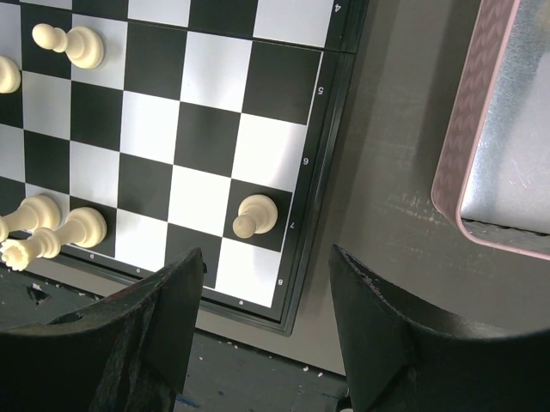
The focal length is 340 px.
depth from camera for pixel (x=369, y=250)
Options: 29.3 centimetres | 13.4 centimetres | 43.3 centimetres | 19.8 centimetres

19.8 centimetres

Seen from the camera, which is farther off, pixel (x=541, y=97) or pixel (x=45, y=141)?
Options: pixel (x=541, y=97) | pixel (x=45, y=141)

pixel (x=45, y=141)

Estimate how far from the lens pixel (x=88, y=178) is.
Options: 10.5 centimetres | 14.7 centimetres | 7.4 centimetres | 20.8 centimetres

20.8 centimetres

